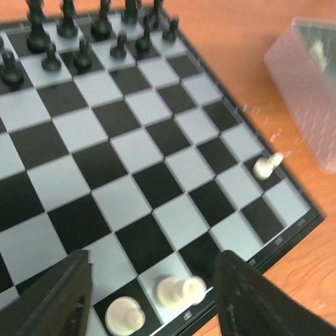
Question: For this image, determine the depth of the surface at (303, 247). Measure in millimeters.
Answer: 243 mm or so.

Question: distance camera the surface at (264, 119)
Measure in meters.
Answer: The surface at (264, 119) sits about 0.301 m away.

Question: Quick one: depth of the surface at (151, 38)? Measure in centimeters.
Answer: The surface at (151, 38) sits about 27.5 cm away.

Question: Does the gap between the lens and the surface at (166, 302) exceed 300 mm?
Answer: Nope.

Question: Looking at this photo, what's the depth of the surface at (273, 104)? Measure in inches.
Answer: Roughly 12.5 in.

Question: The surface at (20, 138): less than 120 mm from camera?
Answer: Nope.

